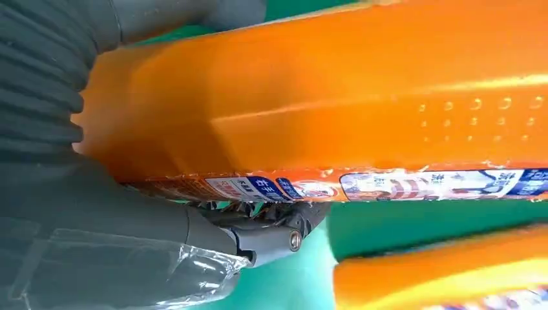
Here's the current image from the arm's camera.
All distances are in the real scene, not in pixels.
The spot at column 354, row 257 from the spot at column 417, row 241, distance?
I'd say 2.6 in.
